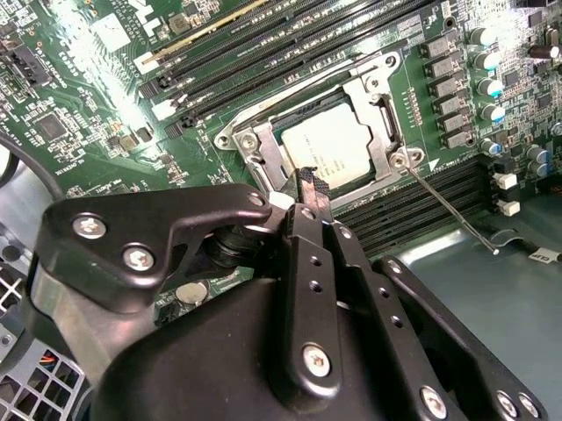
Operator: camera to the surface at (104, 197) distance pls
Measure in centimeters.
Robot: 8.4 centimetres
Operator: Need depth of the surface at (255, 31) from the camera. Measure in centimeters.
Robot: 15.8 centimetres
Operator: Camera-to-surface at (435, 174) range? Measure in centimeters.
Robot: 20.5 centimetres
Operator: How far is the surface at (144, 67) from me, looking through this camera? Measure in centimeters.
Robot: 16.2 centimetres
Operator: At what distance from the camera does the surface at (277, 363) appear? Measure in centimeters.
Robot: 6.7 centimetres
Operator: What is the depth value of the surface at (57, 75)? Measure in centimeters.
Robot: 16.1 centimetres
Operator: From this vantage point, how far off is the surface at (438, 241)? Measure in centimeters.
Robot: 22.8 centimetres
